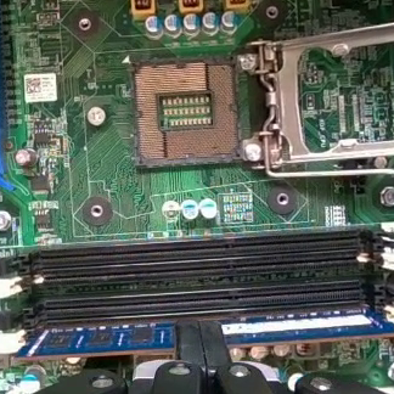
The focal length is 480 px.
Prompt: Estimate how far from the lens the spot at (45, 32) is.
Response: ~18.8 cm

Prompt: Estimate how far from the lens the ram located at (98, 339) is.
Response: ~17.6 cm

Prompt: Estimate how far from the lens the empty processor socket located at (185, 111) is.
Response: ~19.2 cm

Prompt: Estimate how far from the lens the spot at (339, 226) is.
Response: ~19.8 cm

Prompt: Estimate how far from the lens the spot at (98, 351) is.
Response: ~17.1 cm

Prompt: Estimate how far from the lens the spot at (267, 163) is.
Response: ~19.2 cm

